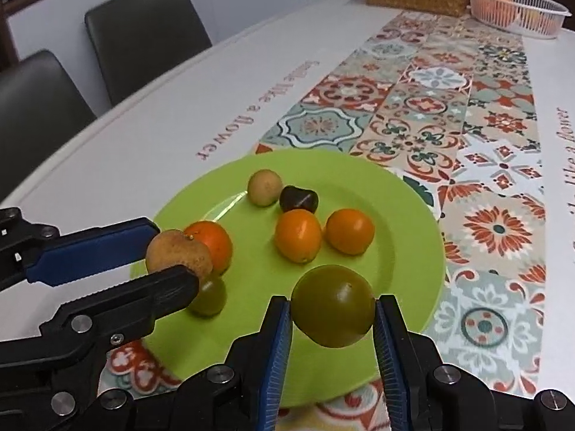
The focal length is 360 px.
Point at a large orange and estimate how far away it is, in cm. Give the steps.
Location: (208, 231)
Edges: (196, 221), (230, 263)
Size in pixels = √((230 - 196)² + (263 - 221)²) = 54 px
Actual size ≈ 3.6 cm
Depth = focal length × actual size / size in pixels = 360 × 3.6 / 54 = 24.0 cm
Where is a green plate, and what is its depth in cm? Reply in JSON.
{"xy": [404, 264], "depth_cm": 23.3}
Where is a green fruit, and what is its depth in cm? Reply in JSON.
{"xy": [332, 301], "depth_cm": 11.5}
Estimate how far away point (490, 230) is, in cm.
26.8
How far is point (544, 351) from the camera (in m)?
0.191
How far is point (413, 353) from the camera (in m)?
0.089
